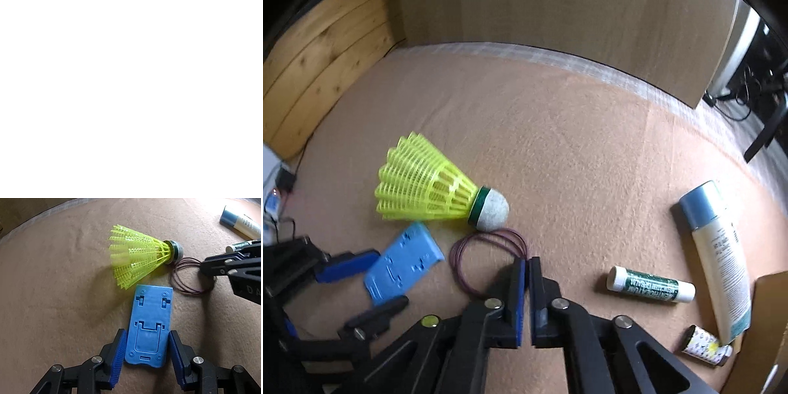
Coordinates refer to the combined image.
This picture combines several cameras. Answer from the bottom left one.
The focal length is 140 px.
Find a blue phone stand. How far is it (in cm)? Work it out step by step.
Position in the image: (150, 318)
Endpoints: (144, 365), (155, 285)
Size in pixels = sqrt((155 - 144)**2 + (365 - 285)**2) = 81 px
Real size ~ 7.1 cm
Depth = focal length * real size / size in pixels = 140 * 7.1 / 81 = 12.3 cm
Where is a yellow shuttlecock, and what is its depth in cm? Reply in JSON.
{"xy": [137, 255], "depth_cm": 10.9}
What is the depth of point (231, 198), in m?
0.25
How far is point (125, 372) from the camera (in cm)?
10.7
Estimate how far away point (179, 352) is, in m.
0.08
